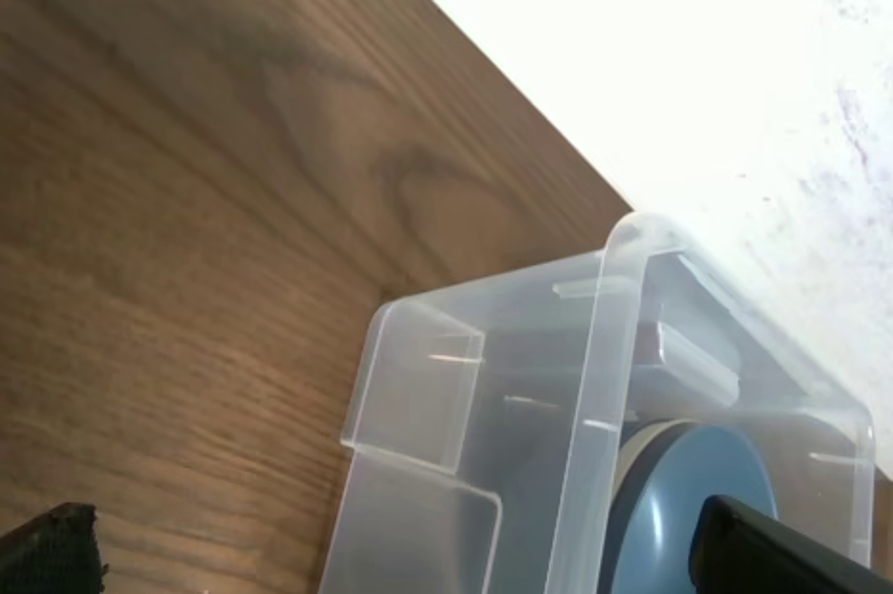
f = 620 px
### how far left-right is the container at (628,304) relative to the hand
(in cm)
7.3 to the right

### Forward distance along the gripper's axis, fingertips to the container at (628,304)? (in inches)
3.8

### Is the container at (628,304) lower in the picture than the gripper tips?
no

